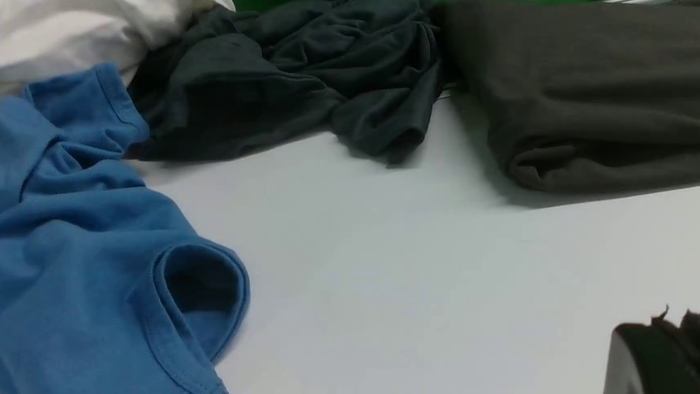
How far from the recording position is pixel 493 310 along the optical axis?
0.355 metres

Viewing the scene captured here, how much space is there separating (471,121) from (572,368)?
9.02 inches

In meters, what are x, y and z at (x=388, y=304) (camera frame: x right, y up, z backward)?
(0.020, -0.055, -0.373)

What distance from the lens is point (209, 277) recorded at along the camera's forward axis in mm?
383

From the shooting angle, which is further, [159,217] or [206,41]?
[206,41]

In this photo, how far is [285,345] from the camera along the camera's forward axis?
364 millimetres

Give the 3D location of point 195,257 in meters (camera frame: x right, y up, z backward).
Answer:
(-0.078, -0.031, -0.377)

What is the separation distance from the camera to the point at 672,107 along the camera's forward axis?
0.422 metres

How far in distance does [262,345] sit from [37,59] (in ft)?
0.864

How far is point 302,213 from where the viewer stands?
1.489 ft

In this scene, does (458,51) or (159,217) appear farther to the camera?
(458,51)

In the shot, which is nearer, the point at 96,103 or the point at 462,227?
the point at 462,227

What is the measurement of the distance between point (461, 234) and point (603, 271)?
0.266ft

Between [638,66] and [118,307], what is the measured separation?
13.40 inches

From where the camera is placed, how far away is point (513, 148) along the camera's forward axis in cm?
42.5

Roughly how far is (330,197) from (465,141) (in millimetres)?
100

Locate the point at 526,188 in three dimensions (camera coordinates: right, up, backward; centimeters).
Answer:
(10.5, 0.5, -43.1)

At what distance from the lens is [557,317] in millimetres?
343

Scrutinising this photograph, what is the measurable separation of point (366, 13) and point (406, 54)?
0.050 meters

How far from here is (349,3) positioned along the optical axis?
56.9 centimetres

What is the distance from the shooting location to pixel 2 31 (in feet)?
1.609
